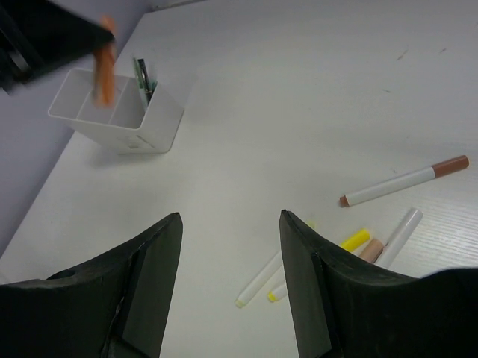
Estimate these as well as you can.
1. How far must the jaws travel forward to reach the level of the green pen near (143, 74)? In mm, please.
About 326 millimetres.
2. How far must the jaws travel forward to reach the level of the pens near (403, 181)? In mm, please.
About 107 millimetres.
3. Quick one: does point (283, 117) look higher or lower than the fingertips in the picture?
Point (283, 117) is higher in the picture.
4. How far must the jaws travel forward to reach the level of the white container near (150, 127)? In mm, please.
About 270 millimetres.
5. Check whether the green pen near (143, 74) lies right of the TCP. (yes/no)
No
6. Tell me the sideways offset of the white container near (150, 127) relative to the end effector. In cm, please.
Roughly 13.0 centimetres left for the white container near (150, 127).
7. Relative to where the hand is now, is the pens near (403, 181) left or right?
The pens near (403, 181)? right.
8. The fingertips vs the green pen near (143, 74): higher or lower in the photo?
In the photo, the fingertips appear lower than the green pen near (143, 74).
